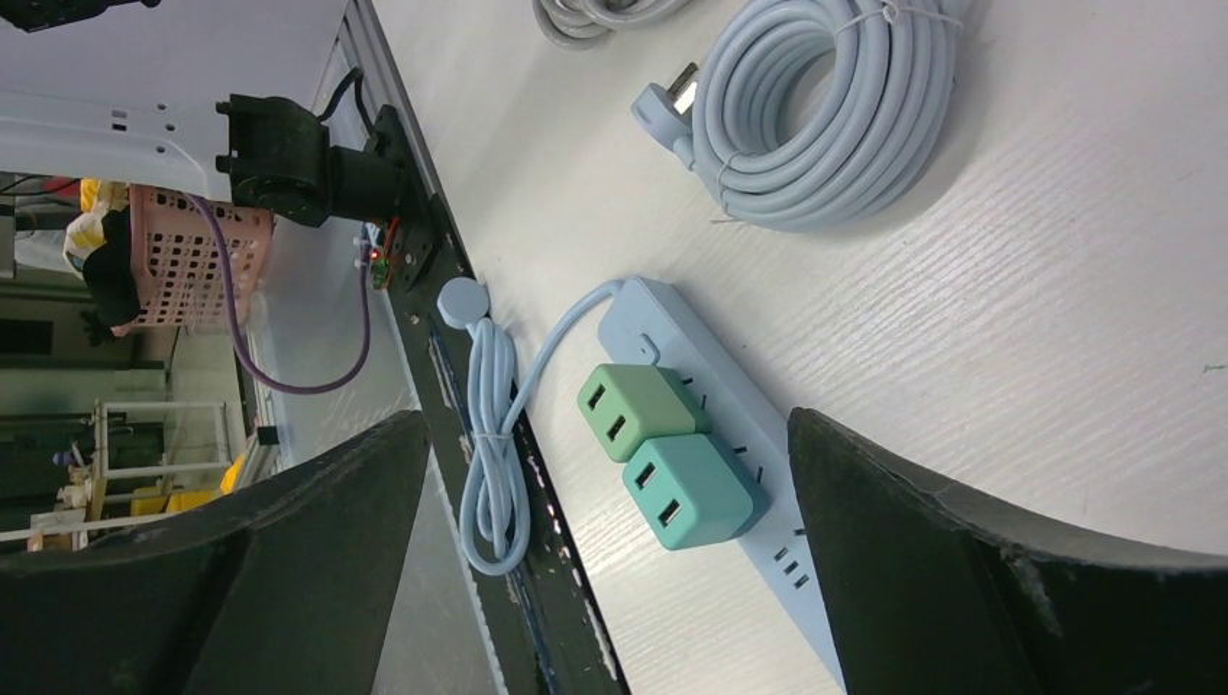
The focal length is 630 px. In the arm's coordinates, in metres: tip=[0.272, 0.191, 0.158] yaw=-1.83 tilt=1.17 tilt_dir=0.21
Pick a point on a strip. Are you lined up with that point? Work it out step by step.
Strip: at (645, 322)
Where the gripper would land if lowered vertically: (875, 411)
Offset right in the image ≈ -0.102 m
Offset up in the image ≈ 0.043 m
Image right, in the arm's axes = (cos(yaw), sin(yaw)) = (cos(-1.83), sin(-1.83)) = (-0.256, -0.967)
Image up, in the arm's axes = (-sin(yaw), cos(yaw)) = (0.967, -0.256)
Move = offset right × image right + offset up × image up = -0.102 × (-0.256, -0.967) + 0.043 × (0.967, -0.256) = (0.068, 0.088) m
Goal = tip + move = (0.272, 0.191) + (0.068, 0.088) = (0.340, 0.279) m
Length of the move = √(0.068² + 0.088²) = 0.111 m
Lined up (within 0.02 m)? 0.111 ≥ 0.02, so no
